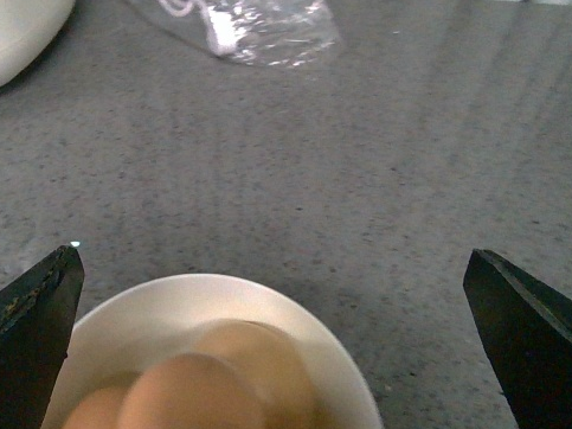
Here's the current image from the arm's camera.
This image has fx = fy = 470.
Input: The egg near column 190, row 396, left or right of the fingertips, and how much? In centimetres, please. Number only. Count right as positive.
Output: -1.8
Input: Am I, at my fingertips, closer than 13 centimetres to the white bowl near column 204, row 295?
Output: yes
